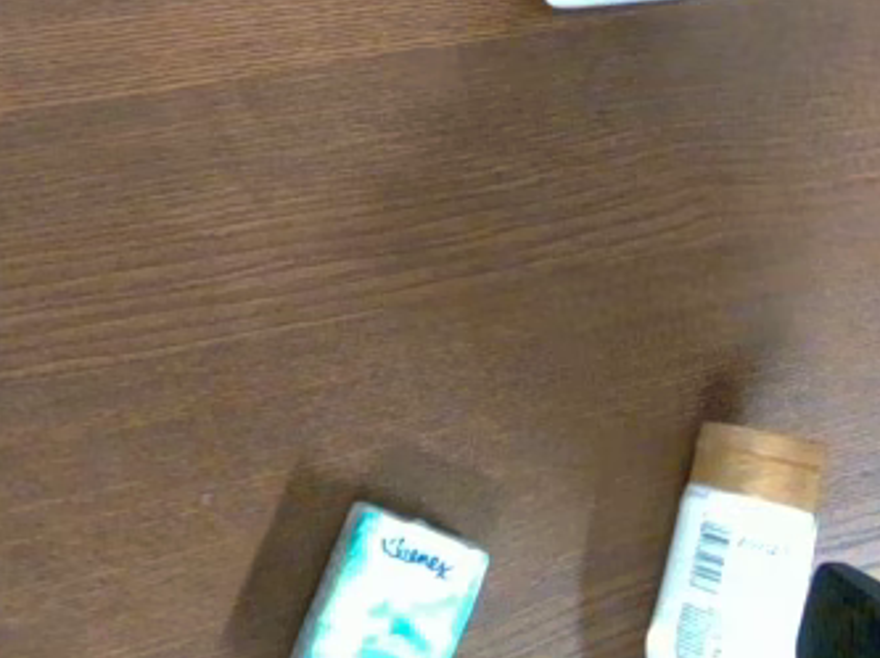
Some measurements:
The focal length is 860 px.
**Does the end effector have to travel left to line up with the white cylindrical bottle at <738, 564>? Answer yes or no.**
No

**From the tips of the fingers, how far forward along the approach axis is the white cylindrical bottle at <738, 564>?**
183 mm

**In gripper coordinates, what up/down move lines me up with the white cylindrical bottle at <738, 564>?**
Down: 159 mm

